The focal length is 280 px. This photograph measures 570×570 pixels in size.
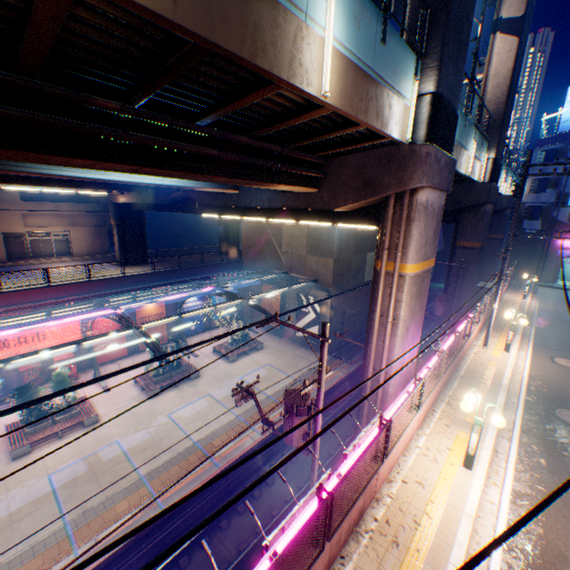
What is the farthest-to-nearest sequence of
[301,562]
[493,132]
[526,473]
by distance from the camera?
[493,132] > [526,473] > [301,562]

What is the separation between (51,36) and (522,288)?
37.9m

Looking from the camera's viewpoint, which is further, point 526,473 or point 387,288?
point 387,288

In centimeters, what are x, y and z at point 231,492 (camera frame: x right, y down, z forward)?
(-282, 1089, 1493)

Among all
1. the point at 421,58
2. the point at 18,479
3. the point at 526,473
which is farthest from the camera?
the point at 18,479

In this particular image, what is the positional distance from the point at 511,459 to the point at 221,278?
22.0 metres

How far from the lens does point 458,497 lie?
7.30 m

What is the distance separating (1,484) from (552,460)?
2244 centimetres

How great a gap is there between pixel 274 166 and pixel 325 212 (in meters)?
4.86

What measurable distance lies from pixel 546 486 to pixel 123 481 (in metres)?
16.6

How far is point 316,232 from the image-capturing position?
82.5 ft

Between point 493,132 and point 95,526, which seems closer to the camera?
point 95,526

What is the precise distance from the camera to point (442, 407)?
1069 centimetres

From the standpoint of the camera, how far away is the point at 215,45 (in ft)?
14.2

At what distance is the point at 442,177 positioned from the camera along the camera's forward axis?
11.1 m

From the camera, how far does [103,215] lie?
1560 inches

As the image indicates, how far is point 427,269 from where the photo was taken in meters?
12.6

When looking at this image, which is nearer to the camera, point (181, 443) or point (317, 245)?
point (181, 443)

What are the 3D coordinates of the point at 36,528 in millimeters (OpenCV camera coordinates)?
(-10158, 9976, 11672)

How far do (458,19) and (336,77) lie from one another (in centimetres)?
678

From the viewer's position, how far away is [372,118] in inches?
316

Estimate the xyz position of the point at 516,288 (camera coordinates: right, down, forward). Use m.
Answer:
(23.82, 0.32, 29.38)

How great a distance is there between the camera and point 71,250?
126 ft
